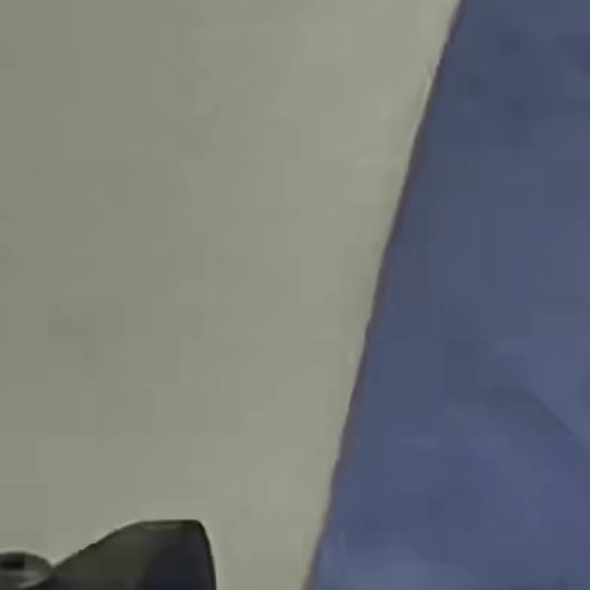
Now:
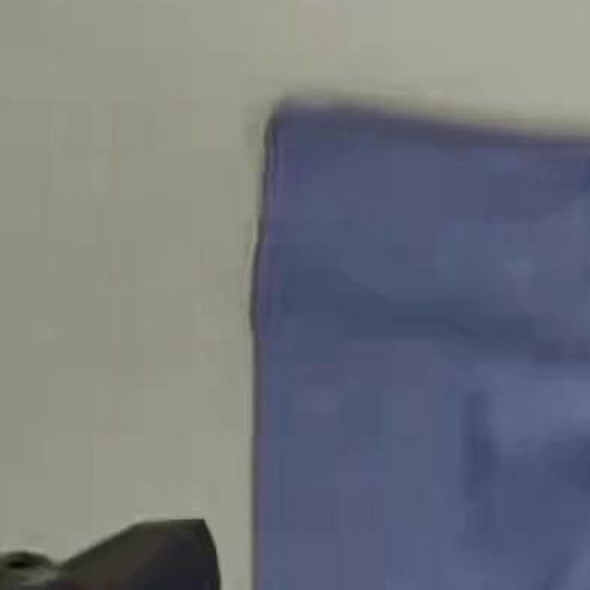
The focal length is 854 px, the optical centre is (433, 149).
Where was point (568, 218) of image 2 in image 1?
out of view
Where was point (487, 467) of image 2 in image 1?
out of view
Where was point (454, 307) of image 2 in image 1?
out of view
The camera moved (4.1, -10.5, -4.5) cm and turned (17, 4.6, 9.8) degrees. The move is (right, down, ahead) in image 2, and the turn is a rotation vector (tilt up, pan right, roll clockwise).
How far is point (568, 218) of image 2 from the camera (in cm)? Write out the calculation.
Match in image 1: out of view, so can't triangulate
Depth by eye ≈ 46.6 cm
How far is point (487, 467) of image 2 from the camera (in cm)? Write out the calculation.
Match in image 1: out of view, so can't triangulate
Depth by eye ≈ 31.3 cm
